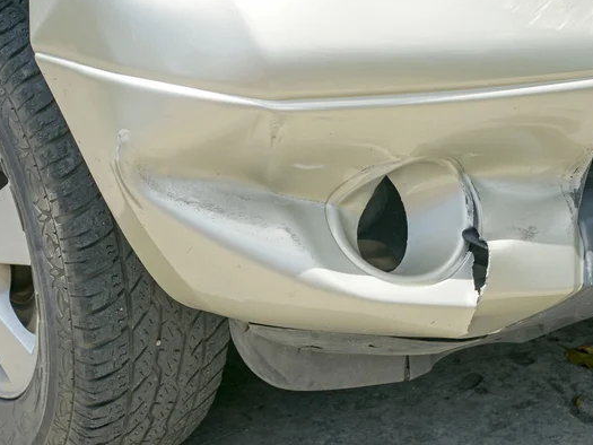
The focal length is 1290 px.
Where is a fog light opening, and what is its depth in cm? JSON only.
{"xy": [383, 228], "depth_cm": 161.1}
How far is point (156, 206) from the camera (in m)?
1.44
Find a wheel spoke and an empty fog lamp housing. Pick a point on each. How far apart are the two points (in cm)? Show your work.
Wheel spoke: at (8, 339), depth ≈ 186.8 cm
Empty fog lamp housing: at (406, 220), depth ≈ 157.5 cm
Gap in the image plane ≈ 57.7 cm
Depth gap = 186.8 − 157.5 = 29.3 cm
Distance = √(gap in the image plane² + depth gap²) = √(57.7² + 29.3²) = 64.7 cm
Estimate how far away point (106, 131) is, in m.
1.44
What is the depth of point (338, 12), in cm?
137.9
